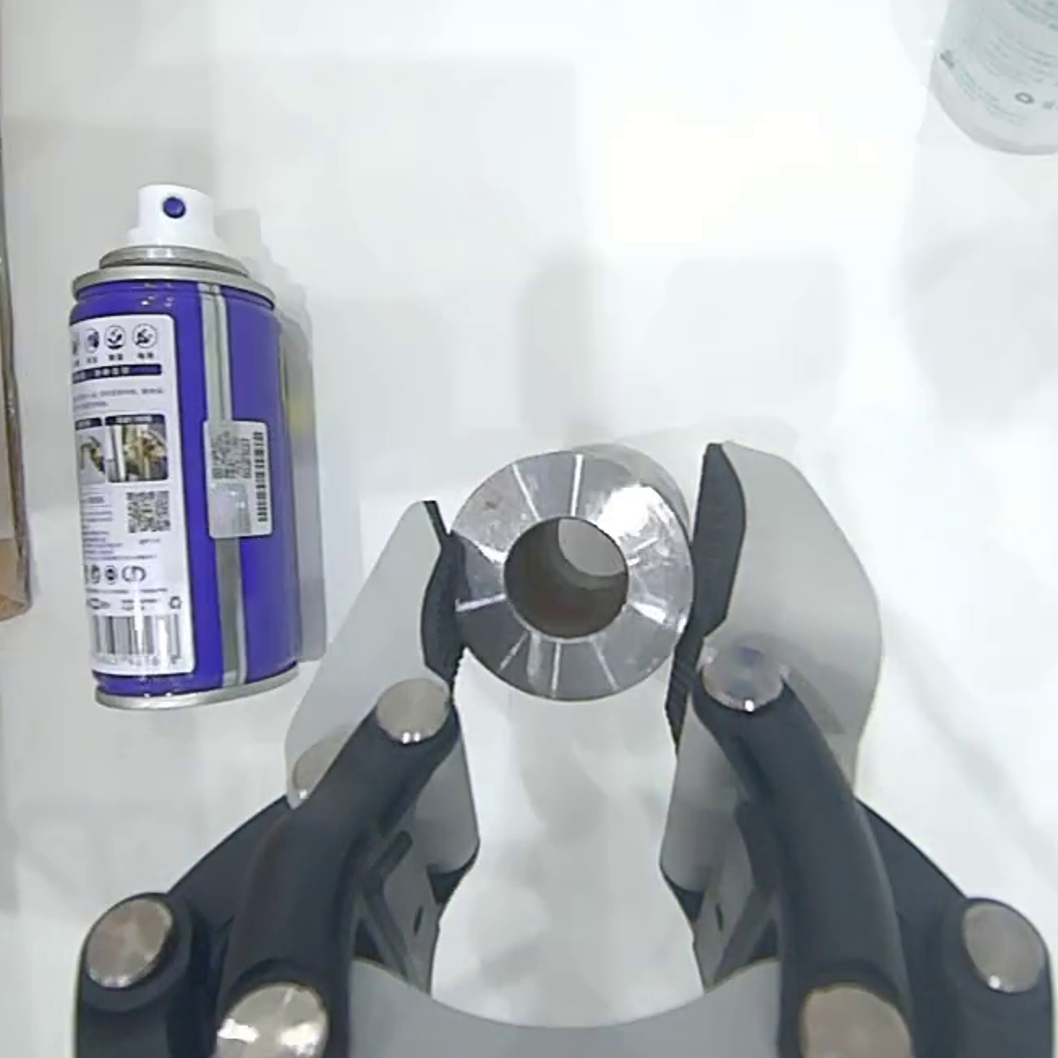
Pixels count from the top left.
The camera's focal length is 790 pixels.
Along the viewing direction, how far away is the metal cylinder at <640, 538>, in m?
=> roughly 0.114m
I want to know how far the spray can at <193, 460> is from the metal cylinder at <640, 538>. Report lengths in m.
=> roughly 0.110m
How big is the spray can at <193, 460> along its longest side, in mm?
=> roughly 117mm
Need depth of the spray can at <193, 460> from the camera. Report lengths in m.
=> roughly 0.169m
